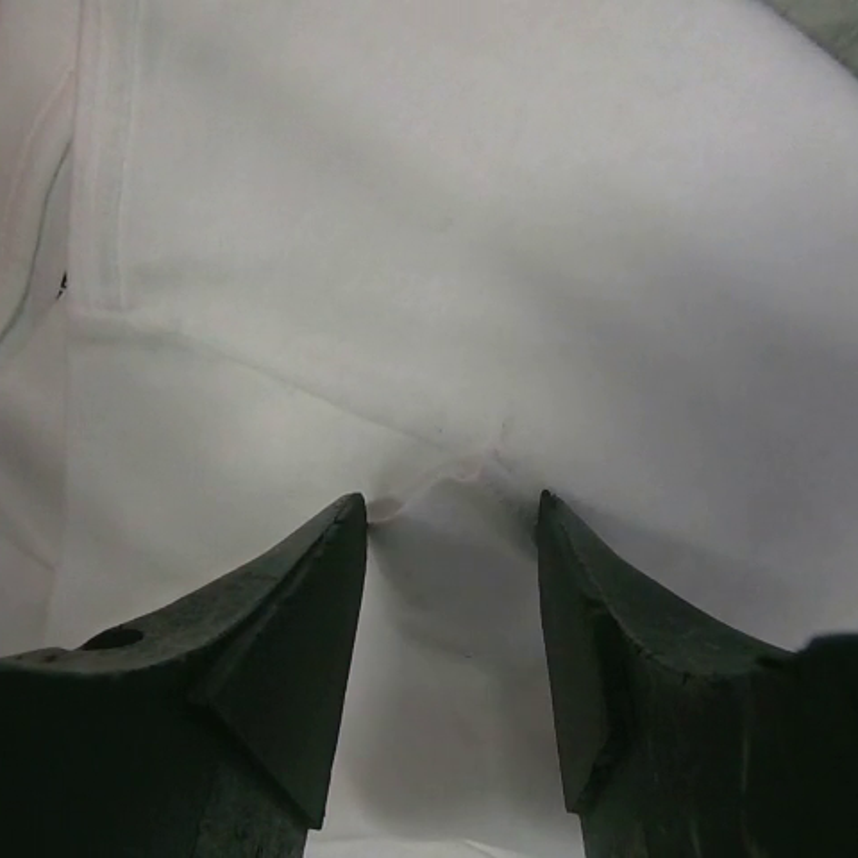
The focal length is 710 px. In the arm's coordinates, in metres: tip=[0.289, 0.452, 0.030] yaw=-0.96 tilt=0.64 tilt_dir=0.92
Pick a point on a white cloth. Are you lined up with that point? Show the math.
White cloth: at (512, 231)
Going straight down, the gripper lands at: (451, 509)
Error right in the image ≈ 0.011 m
Error up in the image ≈ 0.058 m
Image right, in the arm's axes = (cos(yaw), sin(yaw)) = (cos(-0.96), sin(-0.96)) = (0.574, -0.819)
Image up, in the arm's axes = (-sin(yaw), cos(yaw)) = (0.819, 0.574)
Move = error right × image right + error up × image up = 0.011 × (0.574, -0.819) + 0.058 × (0.819, 0.574) = (0.054, 0.024) m
Target = tip + move = (0.289, 0.452) + (0.054, 0.024) = (0.343, 0.476) m
Length of the move = √(0.054² + 0.024²) = 0.059 m
Lined up (within 0.02 m)? 0.059 ≥ 0.02, so no
